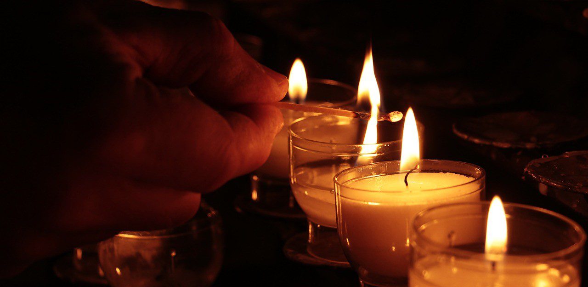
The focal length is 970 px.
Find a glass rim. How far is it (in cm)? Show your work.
Pixel: (390, 162)
Edge pixels: (333, 178), (485, 172)
Apparent span = √((485 - 333)² + (178 - 172)²) = 152 px
True span ≈ 5.7 cm
Distance from the camera = focal length · true span / apparent span = 970 · 5.7 / 152 = 36.4 cm
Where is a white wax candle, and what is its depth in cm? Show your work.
Pixel: (392, 215)
Edge pixels: (346, 251), (456, 173)
Apparent span = √((456 - 346)² + (251 - 173)²) = 135 px
True span ≈ 5.0 cm
Distance from the camera = focal length · true span / apparent span = 970 · 5.0 / 135 = 35.9 cm
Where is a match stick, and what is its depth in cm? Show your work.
Pixel: (337, 111)
Edge pixels: (274, 104), (401, 118)
Apparent span = √((401 - 274)² + (118 - 104)²) = 128 px
True span ≈ 5.1 cm
Distance from the camera = focal length · true span / apparent span = 970 · 5.1 / 128 = 38.6 cm
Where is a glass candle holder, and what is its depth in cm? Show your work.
Pixel: (327, 161)
Edge pixels: (308, 253), (349, 117)
Apparent span = √((349 - 308)² + (253 - 117)²) = 142 px
True span ≈ 6.1 cm
Distance from the camera = focal length · true span / apparent span = 970 · 6.1 / 142 = 41.7 cm
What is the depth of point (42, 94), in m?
0.328
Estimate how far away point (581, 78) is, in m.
0.541
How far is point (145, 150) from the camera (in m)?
0.323
